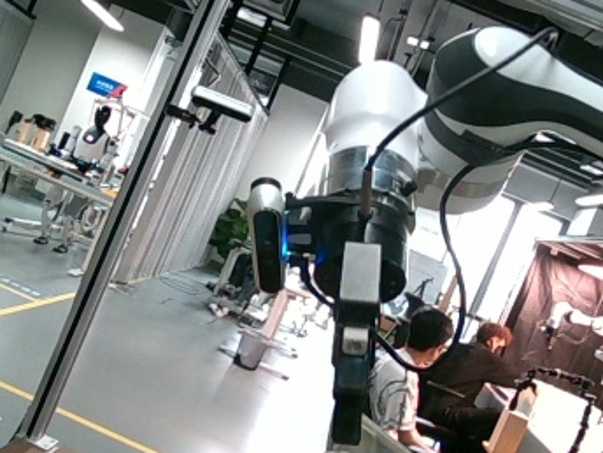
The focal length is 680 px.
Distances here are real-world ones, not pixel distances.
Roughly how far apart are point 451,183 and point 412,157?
0.144ft

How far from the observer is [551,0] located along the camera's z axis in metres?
1.259

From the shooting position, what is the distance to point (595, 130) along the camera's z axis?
0.526m

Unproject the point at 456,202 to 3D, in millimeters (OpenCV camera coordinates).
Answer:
(150, -23, 658)

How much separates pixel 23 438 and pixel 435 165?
106.9 centimetres

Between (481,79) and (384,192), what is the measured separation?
0.115 m

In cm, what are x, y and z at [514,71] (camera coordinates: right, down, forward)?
(16.4, -11.9, 52.3)

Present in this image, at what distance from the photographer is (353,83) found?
2.159 ft

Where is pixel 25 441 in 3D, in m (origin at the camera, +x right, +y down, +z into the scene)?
(-0.536, 0.417, 1.308)

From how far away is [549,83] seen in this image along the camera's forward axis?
522mm

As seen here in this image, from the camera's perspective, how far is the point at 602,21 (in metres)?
1.288

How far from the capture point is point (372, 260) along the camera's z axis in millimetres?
478

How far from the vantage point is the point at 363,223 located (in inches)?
20.14

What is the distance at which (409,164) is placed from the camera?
0.576 meters

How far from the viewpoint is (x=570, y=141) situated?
550mm
